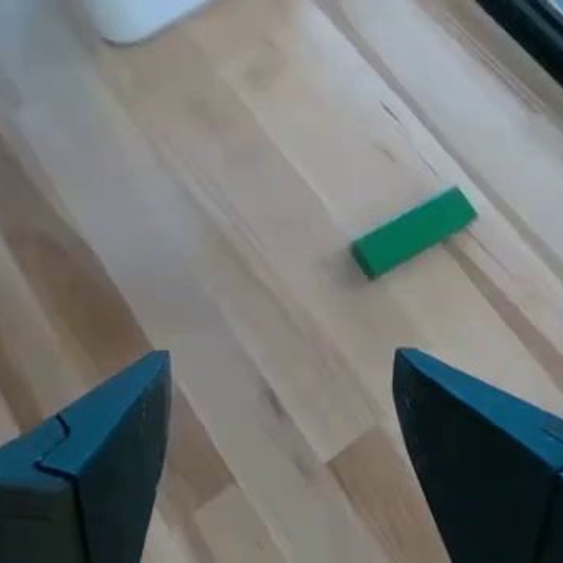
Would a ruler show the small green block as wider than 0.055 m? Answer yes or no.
No

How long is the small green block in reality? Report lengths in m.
0.077

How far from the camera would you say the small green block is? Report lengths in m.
0.301

